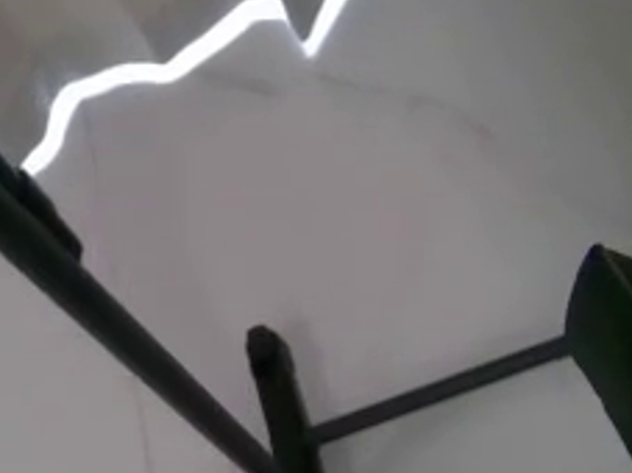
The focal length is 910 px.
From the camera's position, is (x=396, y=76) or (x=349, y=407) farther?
(x=396, y=76)

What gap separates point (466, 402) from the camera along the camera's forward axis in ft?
2.761

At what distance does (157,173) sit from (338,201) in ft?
0.778

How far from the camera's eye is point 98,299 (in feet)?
1.564

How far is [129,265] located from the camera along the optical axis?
1.031 meters

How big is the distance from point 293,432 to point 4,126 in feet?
1.882

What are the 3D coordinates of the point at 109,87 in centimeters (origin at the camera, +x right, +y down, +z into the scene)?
(-27.3, -19.7, 117.2)

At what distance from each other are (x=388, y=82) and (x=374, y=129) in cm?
6.5

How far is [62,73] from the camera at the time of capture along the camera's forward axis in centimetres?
113.4

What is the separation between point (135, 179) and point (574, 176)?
1.628 feet

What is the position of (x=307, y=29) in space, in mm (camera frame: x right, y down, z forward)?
(-16, -252, 1132)

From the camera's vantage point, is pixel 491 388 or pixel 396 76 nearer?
pixel 491 388

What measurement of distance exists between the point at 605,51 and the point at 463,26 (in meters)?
0.156

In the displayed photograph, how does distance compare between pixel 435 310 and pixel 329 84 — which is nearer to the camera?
pixel 435 310

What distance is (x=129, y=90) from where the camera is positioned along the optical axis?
1.172m

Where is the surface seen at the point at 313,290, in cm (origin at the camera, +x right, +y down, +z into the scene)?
(-0.7, 5.7, 94.7)

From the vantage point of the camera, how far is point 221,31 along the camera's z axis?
1.149 m

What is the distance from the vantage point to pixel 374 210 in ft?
3.212

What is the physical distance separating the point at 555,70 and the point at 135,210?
0.485 meters

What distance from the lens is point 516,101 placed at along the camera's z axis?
999 mm

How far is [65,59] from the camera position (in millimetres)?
1124
